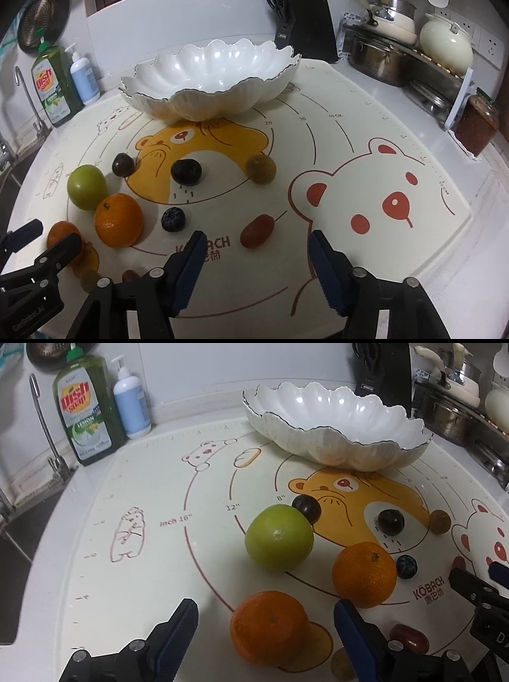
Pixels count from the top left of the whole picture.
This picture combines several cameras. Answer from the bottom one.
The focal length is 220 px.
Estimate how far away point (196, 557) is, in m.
0.178
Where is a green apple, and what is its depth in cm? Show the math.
Location: (279, 537)
Endpoints: (257, 564), (301, 513)
Span in pixels = sqrt((301 - 257)**2 + (564 - 513)**2) = 67 px
Real span ~ 4.6 cm
Depth = focal length * real span / span in pixels = 220 * 4.6 / 67 = 15.1 cm
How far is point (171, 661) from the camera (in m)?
0.073
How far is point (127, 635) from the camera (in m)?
0.133
